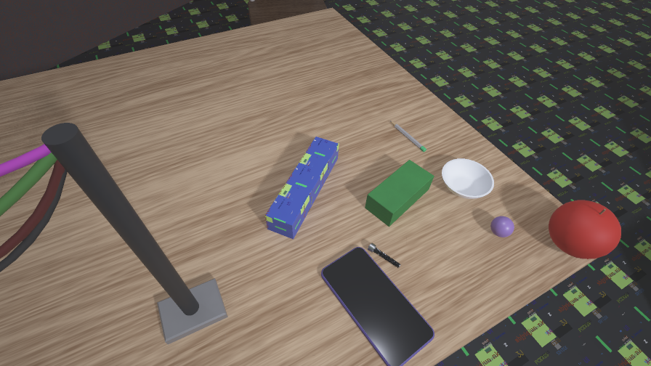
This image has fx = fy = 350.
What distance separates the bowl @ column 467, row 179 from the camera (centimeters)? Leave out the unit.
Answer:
60.4
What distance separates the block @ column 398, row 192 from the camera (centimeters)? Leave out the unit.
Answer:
53.9
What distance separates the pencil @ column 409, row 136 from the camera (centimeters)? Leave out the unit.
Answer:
66.3
